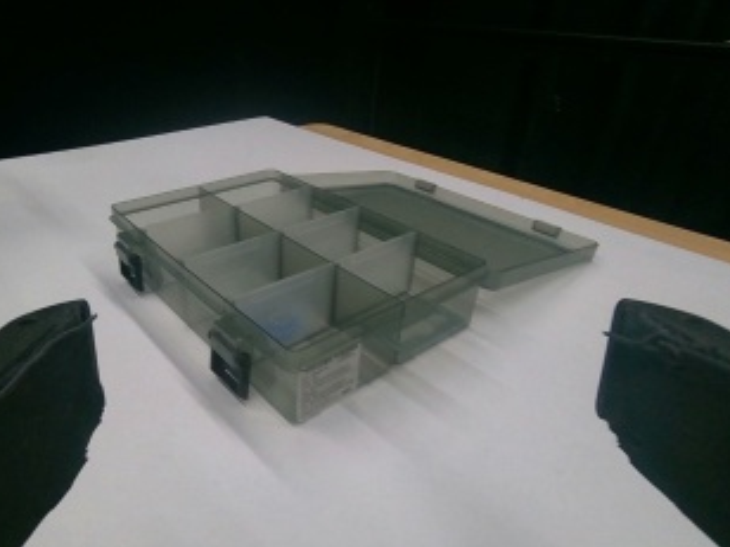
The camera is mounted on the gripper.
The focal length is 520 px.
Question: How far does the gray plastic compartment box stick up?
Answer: 1.8 inches

